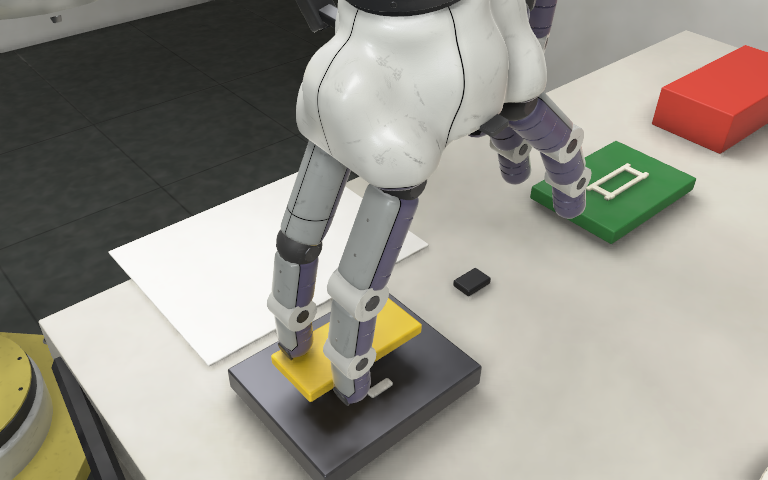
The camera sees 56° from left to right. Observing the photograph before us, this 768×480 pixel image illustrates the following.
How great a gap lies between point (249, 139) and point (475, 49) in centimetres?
212.7

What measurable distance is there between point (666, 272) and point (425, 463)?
1.111 feet

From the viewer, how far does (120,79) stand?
9.053ft

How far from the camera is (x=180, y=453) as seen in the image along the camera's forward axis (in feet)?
1.784

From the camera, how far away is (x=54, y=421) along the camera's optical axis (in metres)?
1.443

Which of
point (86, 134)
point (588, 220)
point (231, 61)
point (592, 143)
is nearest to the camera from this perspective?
point (588, 220)

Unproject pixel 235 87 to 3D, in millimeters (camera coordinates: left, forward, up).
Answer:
(564, 2723, 579)

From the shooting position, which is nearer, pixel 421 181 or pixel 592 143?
pixel 421 181

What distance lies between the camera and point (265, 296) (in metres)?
0.678

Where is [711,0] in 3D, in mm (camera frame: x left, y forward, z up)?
(-774, 1695, 566)

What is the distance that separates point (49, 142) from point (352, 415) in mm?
2189

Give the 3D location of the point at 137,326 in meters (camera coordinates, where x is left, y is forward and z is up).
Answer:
(0.223, 0.648, -0.078)

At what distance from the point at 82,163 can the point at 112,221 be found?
14.06 inches

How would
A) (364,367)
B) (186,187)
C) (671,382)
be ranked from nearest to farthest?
(364,367)
(671,382)
(186,187)

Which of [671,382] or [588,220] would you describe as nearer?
[671,382]

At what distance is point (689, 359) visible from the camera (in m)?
0.629

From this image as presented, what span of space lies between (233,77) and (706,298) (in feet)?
7.821

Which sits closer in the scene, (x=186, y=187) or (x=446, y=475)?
(x=446, y=475)

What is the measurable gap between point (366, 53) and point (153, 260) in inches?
16.83

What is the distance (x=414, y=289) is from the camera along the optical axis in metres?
0.694

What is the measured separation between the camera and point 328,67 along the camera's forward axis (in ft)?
1.231

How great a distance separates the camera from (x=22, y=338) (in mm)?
1620

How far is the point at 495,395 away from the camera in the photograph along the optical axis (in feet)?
1.946
